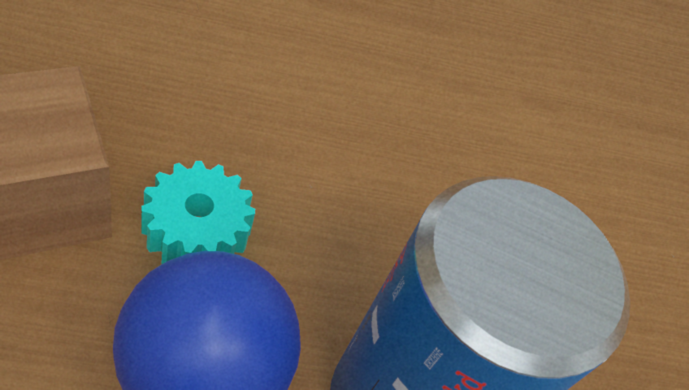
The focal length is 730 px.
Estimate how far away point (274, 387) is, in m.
0.247
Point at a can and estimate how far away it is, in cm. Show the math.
Position in the image: (492, 297)
Endpoints: (383, 283), (627, 283)
Size in pixels = 627 - 383 = 244 px
Real size ≈ 7.2 cm
Distance = focal length * real size / size in pixels = 730 * 7.2 / 244 = 21.5 cm
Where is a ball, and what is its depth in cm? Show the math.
Position in the image: (207, 327)
Endpoints: (117, 320), (297, 320)
Size in pixels = 297 - 117 = 180 px
Real size ≈ 6.2 cm
Distance = focal length * real size / size in pixels = 730 * 6.2 / 180 = 25.1 cm
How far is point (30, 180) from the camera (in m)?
0.265
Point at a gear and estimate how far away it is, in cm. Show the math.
Position in the image: (199, 201)
Endpoints: (142, 217), (250, 202)
Size in pixels = sqrt((250 - 142)^2 + (217 - 202)^2) = 109 px
Real size ≈ 4.8 cm
Distance = focal length * real size / size in pixels = 730 * 4.8 / 109 = 32.1 cm
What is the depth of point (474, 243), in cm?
20.7
